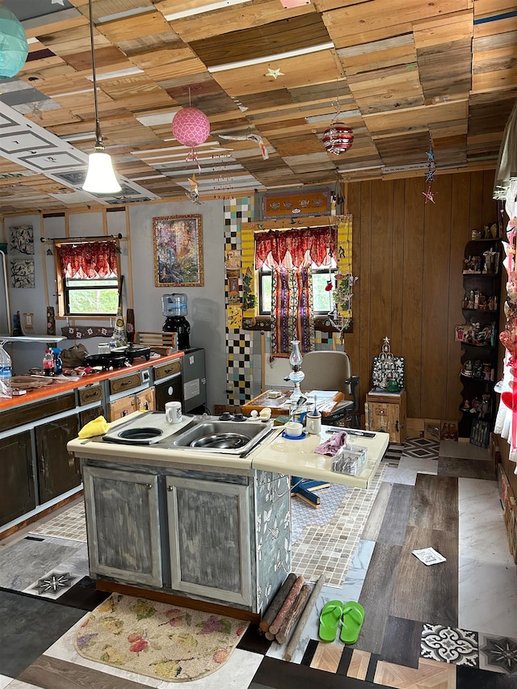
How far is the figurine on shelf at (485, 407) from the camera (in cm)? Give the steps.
Edge pixels: (486, 394), (483, 418)
Real size ≈ 25.5 cm
Size in the image = √((486 - 483)² + (418 - 394)²) = 24 px
Focal length ≈ 520 px
Distance = focal length × real size / size in the image = 520 × 25.5 / 24 = 552.5 cm
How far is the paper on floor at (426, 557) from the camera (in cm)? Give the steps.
Edge pixels: (411, 552), (446, 561)
Real size ≈ 23.4 cm
Size in the image = √((446 - 411)² + (561 - 552)²) = 36 px
Distance = focal length × real size / size in the image = 520 × 23.4 / 36 = 338.0 cm
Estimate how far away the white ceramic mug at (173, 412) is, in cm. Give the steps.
Edge pixels: (173, 401), (173, 423)
Real size ≈ 13.9 cm
Size in the image = 423 - 401 = 22 px
Distance = focal length × real size / size in the image = 520 × 13.9 / 22 = 328.5 cm
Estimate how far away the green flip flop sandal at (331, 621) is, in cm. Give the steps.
Edge pixels: (334, 600), (324, 642)
Real size ≈ 22.9 cm
Size in the image = √((334 - 324)² + (642 - 600)²) = 43 px
Distance = focal length × real size / size in the image = 520 × 22.9 / 43 = 276.9 cm
